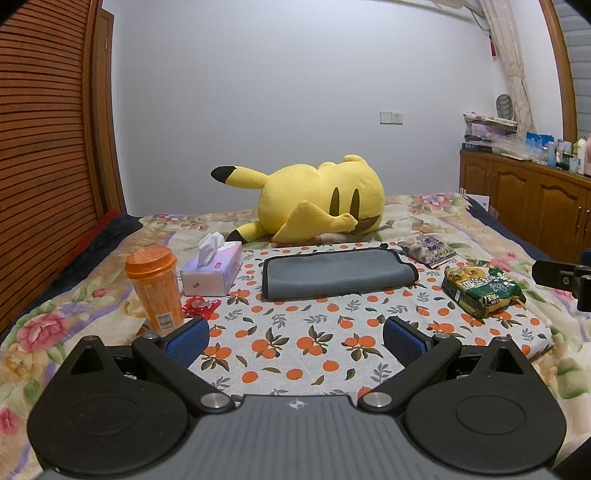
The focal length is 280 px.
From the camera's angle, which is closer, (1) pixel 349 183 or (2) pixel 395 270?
(2) pixel 395 270

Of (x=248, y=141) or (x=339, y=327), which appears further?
(x=248, y=141)

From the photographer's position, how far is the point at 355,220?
0.769 m

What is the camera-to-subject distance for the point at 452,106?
1.629m

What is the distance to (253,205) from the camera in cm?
188.5

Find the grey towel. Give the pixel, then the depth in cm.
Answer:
(336,272), 55.6 cm

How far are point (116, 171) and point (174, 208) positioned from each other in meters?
0.557

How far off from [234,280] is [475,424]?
0.564 m

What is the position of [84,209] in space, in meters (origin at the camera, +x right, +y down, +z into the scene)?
(-0.741, -0.159, 0.727)

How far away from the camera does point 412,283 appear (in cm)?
52.1

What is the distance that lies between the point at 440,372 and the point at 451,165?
2.213 meters

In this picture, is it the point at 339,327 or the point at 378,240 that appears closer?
the point at 339,327

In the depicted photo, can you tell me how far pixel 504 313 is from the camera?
39.1 centimetres

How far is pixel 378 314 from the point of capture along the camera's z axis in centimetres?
43.8

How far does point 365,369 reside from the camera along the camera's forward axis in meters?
0.328

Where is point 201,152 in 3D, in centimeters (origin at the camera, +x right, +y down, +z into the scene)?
(-66.2, -70.8, 171.2)

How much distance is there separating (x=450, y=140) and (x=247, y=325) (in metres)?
2.062

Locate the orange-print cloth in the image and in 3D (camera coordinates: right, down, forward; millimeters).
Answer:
(296, 332), at (-4, 118, 410)

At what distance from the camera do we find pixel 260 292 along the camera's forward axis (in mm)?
523
